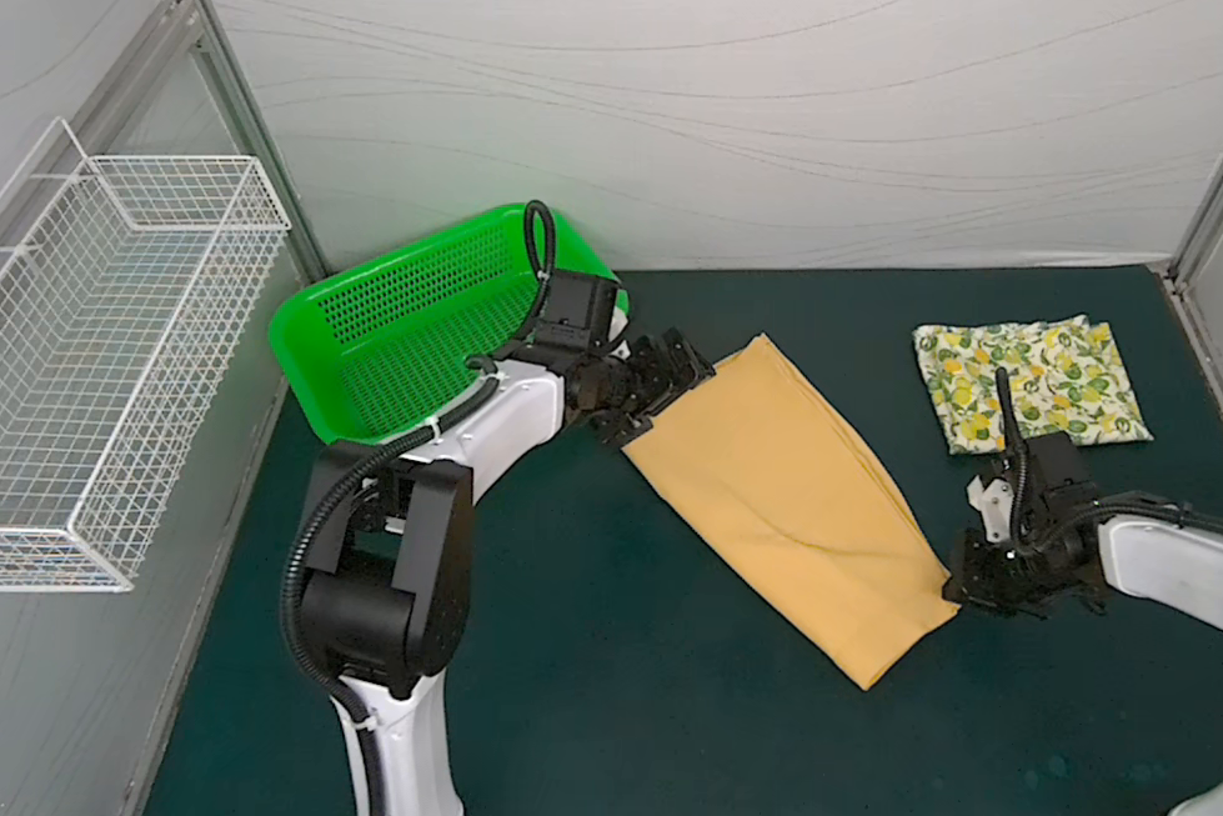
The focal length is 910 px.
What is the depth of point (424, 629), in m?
0.519
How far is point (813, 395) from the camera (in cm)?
109.7
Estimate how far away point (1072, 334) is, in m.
1.144
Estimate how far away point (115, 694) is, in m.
0.846
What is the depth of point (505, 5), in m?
0.977
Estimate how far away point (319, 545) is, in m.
0.501
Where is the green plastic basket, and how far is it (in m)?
(380, 350), 1.143 m
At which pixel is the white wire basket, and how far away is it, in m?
(96, 324), 0.756 m
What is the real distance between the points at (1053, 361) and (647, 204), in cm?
54.9
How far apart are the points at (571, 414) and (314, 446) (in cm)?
36.8
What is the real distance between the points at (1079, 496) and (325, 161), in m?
0.934
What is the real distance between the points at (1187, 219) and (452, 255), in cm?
97.0
